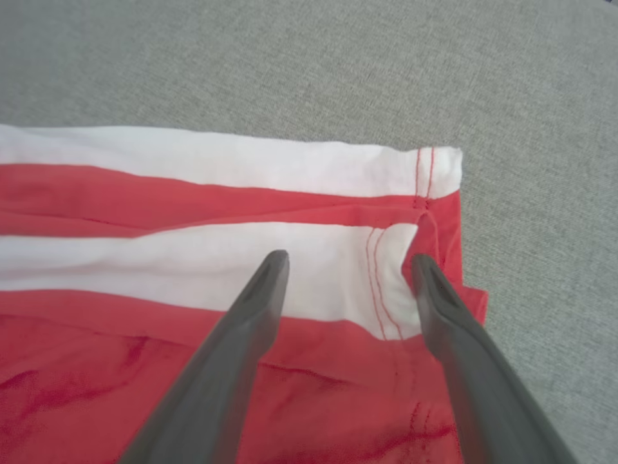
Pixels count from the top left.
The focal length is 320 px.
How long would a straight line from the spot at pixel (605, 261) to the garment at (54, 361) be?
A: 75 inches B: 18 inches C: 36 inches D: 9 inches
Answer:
D
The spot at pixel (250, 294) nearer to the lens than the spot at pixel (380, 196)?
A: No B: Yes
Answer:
B
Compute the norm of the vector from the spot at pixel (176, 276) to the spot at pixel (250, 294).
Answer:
2 inches.
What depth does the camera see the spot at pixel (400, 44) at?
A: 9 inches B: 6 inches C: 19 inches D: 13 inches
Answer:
B
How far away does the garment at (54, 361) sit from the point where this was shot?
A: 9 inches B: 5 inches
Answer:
B
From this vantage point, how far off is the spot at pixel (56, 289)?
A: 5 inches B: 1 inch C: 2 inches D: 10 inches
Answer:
A
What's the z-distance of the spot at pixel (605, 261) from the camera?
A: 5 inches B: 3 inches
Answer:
A
